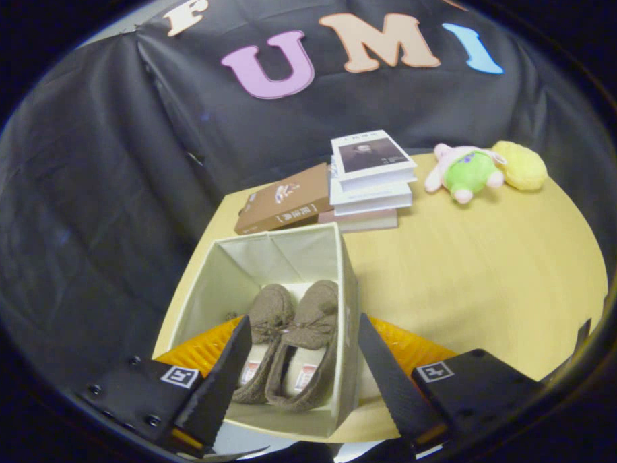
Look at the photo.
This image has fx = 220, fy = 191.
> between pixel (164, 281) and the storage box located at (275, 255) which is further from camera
Pixel (164, 281)
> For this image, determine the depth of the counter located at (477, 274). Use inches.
~11.7in
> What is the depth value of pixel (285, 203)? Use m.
~0.519m
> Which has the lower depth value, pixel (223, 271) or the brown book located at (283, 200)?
Pixel (223, 271)
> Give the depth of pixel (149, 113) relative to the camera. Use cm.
~57.6cm
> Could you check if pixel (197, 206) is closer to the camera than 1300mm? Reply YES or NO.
YES
